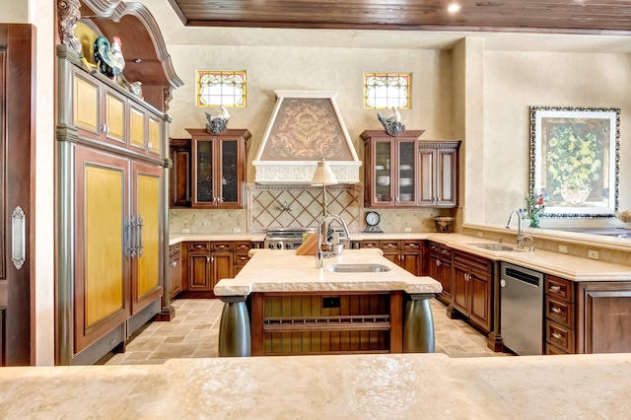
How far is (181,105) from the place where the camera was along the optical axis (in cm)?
566

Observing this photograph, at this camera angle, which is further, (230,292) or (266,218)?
(266,218)

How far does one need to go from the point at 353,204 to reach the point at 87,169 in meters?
4.00

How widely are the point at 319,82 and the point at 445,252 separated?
133 inches

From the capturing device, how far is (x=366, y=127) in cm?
580

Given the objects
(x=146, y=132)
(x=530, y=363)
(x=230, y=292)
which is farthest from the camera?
(x=146, y=132)

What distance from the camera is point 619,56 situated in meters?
5.78

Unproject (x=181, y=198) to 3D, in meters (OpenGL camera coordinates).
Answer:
(-2.05, 0.17, -5.27)

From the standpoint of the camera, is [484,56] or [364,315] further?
[484,56]

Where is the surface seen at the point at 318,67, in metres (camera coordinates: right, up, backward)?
(0.06, 2.37, -5.70)

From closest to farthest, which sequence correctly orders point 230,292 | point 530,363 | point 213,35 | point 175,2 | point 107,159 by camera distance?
point 530,363 < point 230,292 < point 107,159 < point 175,2 < point 213,35

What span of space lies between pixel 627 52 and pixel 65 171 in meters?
8.08

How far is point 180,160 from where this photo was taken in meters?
5.24

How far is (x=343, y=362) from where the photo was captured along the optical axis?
2.94 ft

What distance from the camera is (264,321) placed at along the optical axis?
2.20 m

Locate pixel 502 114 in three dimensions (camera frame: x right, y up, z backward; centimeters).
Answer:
(312, 159, -572)

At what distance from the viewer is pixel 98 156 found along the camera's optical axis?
2.67m

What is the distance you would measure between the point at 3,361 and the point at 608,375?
2.86 metres

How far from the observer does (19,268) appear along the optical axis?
204cm

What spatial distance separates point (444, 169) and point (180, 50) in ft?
15.4

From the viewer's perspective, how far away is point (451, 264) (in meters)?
4.30

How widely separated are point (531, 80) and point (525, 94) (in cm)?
25

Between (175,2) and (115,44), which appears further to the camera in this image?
(175,2)
